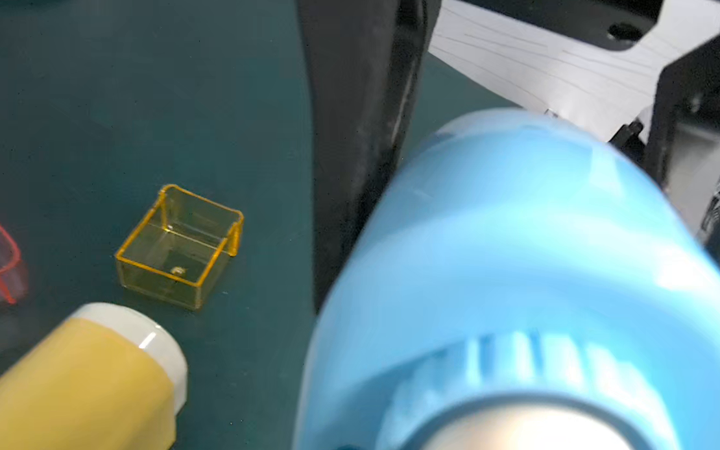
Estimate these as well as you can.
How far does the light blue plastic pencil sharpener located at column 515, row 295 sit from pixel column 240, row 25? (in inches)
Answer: roughly 20.3 inches
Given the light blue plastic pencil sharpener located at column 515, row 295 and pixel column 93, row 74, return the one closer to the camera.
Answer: That would be the light blue plastic pencil sharpener located at column 515, row 295.
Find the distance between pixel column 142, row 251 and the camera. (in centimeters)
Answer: Its depth is about 30.3 centimeters.
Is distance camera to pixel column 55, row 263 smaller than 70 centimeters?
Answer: yep
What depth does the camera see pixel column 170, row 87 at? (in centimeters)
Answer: I'd say 40.9 centimeters.
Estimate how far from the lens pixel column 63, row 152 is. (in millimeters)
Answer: I'd say 337 millimeters.
